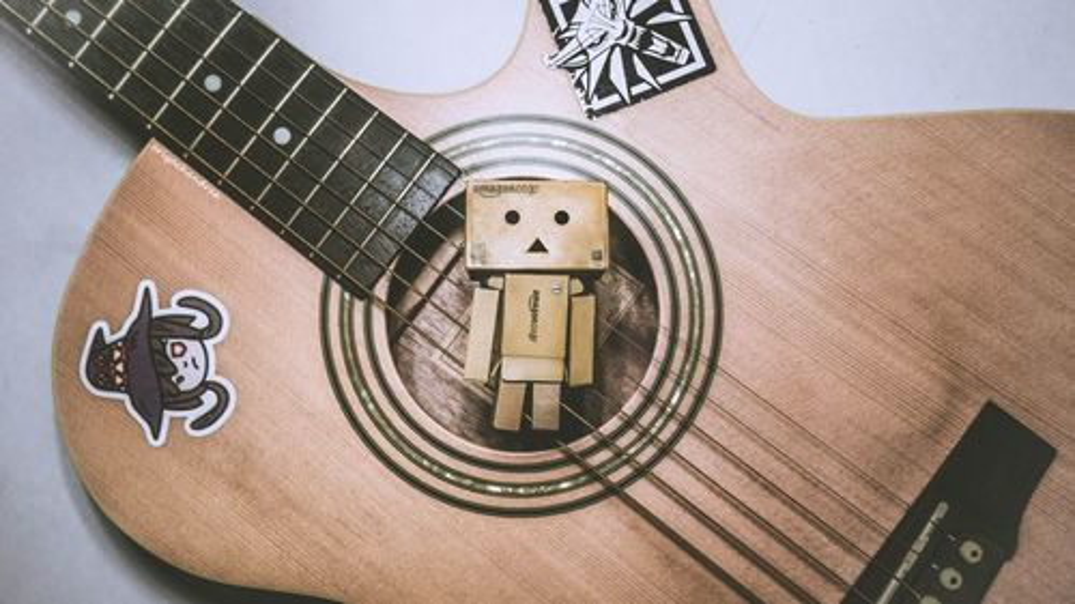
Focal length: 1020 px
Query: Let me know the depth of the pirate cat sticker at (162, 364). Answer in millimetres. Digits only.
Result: 355
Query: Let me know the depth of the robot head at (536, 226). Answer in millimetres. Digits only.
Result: 325
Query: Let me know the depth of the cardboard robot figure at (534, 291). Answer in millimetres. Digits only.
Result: 324
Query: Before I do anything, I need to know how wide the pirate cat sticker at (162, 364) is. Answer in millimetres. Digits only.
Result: 56
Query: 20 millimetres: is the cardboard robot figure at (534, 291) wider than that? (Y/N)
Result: Y
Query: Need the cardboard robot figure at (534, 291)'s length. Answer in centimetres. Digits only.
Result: 7.9
